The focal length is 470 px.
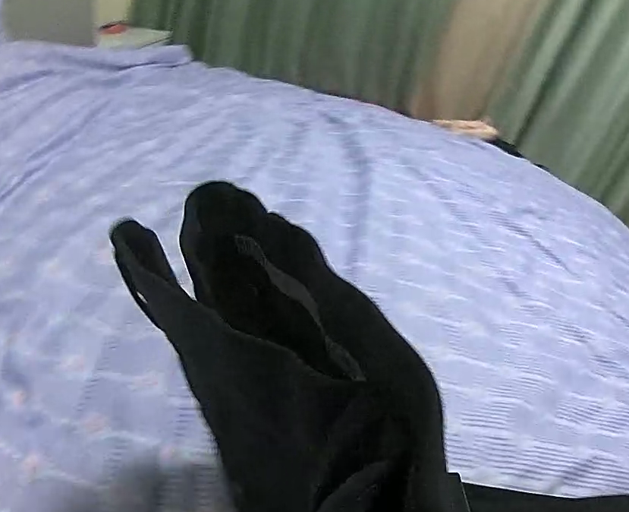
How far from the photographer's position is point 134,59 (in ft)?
3.69

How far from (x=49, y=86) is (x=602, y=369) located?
3.563 feet

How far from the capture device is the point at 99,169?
670 millimetres

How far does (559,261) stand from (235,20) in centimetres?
174.0

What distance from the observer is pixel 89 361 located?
39.9 cm

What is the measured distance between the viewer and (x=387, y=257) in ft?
2.07

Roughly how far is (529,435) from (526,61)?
182.1cm

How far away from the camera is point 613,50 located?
5.321 feet

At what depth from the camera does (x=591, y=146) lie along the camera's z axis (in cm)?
185.4

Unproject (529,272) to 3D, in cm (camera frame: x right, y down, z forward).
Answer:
(36.2, 1.7, 73.7)

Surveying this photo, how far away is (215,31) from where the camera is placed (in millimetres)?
1932

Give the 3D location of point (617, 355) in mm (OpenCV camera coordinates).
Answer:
(478, 138, 619)

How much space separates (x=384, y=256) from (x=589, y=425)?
35.1 cm

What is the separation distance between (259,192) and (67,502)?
1.635 ft

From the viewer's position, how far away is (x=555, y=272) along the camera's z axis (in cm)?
76.9

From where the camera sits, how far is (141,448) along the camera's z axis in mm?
345

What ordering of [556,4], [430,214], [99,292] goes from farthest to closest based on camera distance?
[556,4] → [430,214] → [99,292]

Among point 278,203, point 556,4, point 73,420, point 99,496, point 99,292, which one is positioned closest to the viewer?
point 99,496

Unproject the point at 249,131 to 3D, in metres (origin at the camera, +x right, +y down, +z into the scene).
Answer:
(-0.132, -0.246, 0.895)

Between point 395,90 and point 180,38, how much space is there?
1.01 meters

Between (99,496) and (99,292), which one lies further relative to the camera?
(99,292)

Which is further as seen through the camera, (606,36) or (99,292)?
(606,36)

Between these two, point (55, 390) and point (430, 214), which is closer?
point (55, 390)
